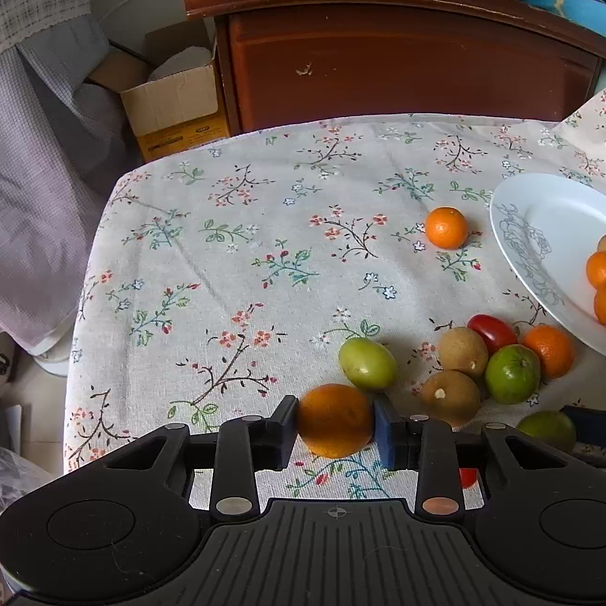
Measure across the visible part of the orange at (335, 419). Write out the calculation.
Physical span ≈ 3.1 cm
Edge pixels: (335, 383), (335, 458)
Span in pixels = 458 − 383 = 75 px
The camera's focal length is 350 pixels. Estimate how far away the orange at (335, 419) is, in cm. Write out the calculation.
Depth = focal length × physical span ÷ span in pixels = 350 × 3.1 ÷ 75 = 14.5 cm
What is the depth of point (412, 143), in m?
0.30
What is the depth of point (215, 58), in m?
0.33
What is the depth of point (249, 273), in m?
0.22
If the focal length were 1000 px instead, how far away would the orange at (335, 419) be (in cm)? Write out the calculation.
Depth = focal length × physical span ÷ span in pixels = 1000 × 3.1 ÷ 75 = 41.3 cm
